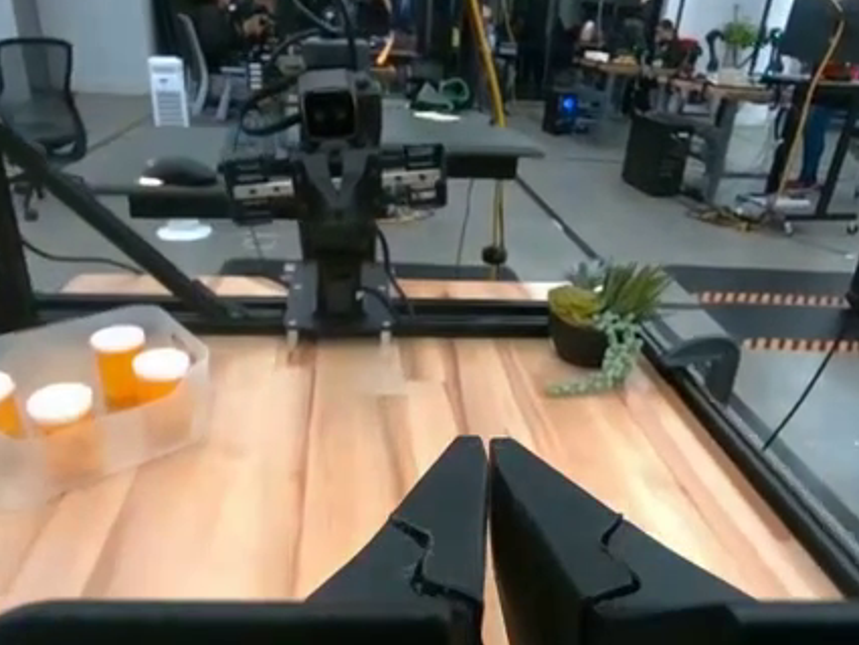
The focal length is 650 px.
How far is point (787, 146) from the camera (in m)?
4.353
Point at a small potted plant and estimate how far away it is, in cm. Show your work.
Location: (599, 306)
Opposite edges: (608, 265), (608, 389)
Size in pixels = 389 − 265 = 124 px
Physical size ≈ 14.5 cm
Distance from the camera = focal length × physical size ÷ size in pixels = 650 × 14.5 ÷ 124 = 76.0 cm
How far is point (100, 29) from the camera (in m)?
5.332
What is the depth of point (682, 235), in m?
4.241
